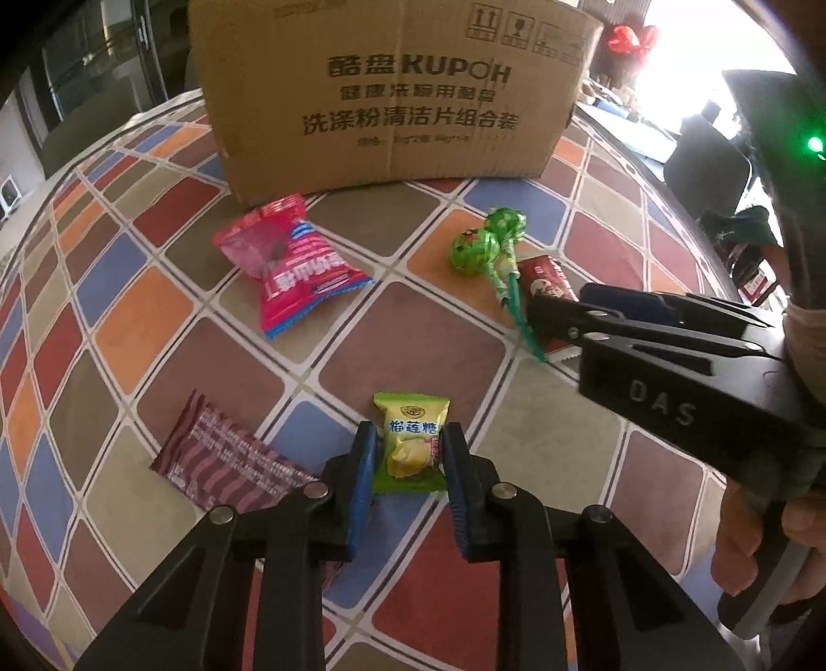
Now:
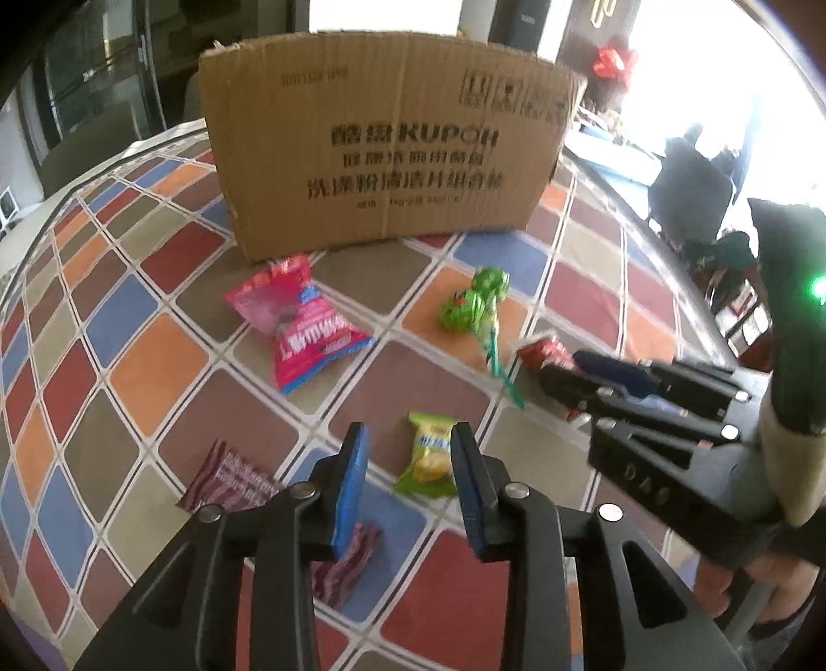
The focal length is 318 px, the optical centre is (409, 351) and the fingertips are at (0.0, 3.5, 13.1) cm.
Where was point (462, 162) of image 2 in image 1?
[472, 99]
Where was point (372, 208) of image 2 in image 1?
[374, 145]
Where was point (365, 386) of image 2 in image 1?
[363, 331]
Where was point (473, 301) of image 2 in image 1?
[486, 239]
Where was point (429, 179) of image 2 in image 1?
[436, 116]
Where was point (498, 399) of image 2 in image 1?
[515, 350]
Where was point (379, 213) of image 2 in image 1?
[382, 152]
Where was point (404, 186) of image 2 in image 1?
[409, 122]
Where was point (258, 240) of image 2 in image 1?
[250, 180]
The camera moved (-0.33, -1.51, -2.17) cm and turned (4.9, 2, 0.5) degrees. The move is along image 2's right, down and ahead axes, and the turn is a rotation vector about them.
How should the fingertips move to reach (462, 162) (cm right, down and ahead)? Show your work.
In image 1: (472, 99)
Lens distortion: too large to triangulate
Estimated depth ≈ 17.4 cm
Right of the camera ≈ 3.4 cm
Down from the camera ≈ -11.9 cm
From the fingertips = (right, down, depth) - fingertips = (3.4, -11.9, 17.4) - (0.0, 3.5, 13.1) = (3.4, -15.4, 4.3) cm
Between the fingers? no
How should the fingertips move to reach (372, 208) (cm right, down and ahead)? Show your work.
In image 1: (374, 145)
Lens distortion: too large to triangulate
Estimated depth ≈ 19.0 cm
Right of the camera ≈ -2.4 cm
Down from the camera ≈ -9.3 cm
From the fingertips = (right, down, depth) - fingertips = (-2.4, -9.3, 19.0) - (0.0, 3.5, 13.1) = (-2.4, -12.8, 5.9) cm
Between the fingers? no
